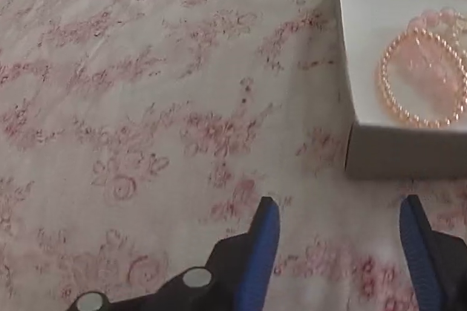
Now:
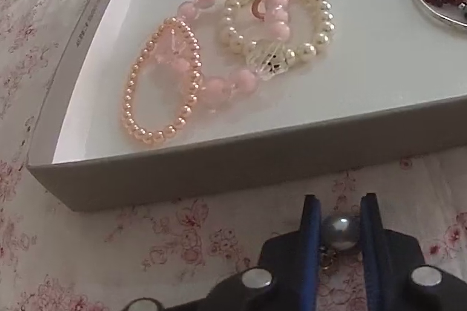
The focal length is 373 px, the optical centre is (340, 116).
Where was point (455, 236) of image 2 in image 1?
out of view
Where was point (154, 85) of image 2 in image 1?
[403, 81]
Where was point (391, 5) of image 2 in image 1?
out of view
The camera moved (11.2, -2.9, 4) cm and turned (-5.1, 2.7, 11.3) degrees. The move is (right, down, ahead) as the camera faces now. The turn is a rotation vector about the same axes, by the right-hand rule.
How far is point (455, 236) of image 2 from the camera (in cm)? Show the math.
In image 1: out of view, so can't triangulate
Estimated depth ≈ 12.4 cm
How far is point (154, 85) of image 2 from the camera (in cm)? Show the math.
In image 1: (403, 81)
Lens distortion: too large to triangulate
Estimated depth ≈ 17.0 cm
